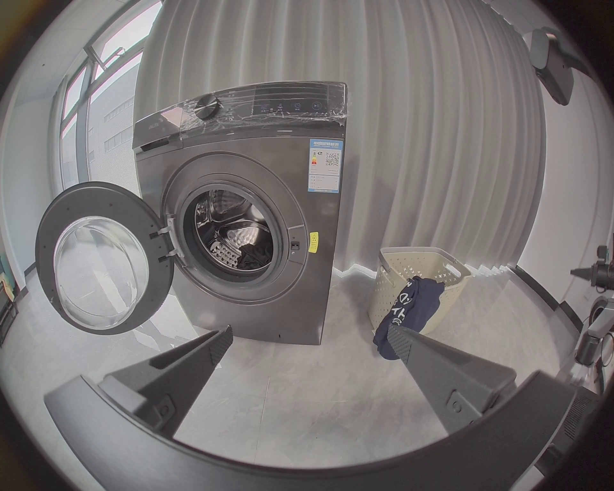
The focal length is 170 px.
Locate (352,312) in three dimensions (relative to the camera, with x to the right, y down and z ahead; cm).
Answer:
(23.0, 34.5, 79.7)

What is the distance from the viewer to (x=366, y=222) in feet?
3.317

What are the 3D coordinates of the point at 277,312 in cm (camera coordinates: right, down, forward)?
(-9.9, 22.7, 52.7)

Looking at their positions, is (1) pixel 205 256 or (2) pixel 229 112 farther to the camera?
(1) pixel 205 256

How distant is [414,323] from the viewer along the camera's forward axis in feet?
1.432

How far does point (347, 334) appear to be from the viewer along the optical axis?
0.678 metres

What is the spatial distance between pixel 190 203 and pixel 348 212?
0.764 m

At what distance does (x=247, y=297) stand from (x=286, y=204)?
33.1 centimetres

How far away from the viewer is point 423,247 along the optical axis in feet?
2.263

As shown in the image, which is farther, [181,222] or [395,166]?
[395,166]

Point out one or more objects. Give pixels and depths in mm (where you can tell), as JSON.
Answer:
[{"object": "door", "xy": [102, 256]}, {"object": "garment", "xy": [409, 307], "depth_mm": 454}, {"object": "washing machine", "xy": [256, 211]}]

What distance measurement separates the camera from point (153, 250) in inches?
14.55

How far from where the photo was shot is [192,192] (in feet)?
1.190

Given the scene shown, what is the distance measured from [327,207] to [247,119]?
0.827ft

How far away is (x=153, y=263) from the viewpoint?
1.241 ft

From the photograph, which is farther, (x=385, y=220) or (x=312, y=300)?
(x=385, y=220)

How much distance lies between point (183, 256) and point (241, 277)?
208 millimetres

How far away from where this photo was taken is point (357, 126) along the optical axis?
0.703m
